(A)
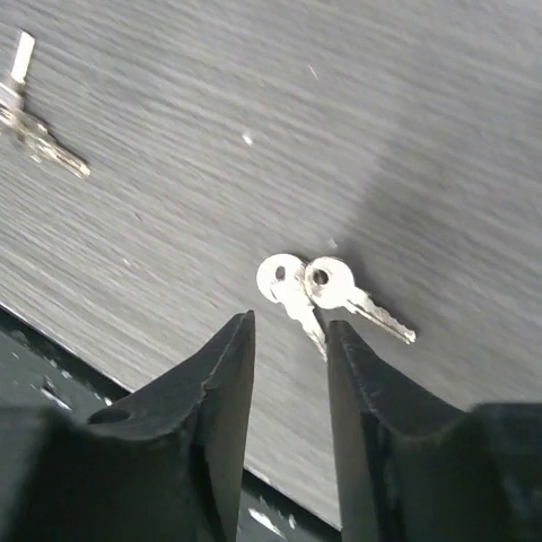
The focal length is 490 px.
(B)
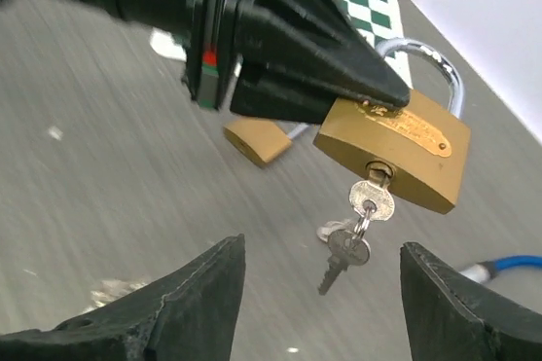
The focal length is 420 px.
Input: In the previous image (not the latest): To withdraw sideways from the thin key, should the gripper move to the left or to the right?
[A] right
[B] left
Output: A
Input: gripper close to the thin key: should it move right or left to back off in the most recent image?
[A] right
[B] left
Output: B
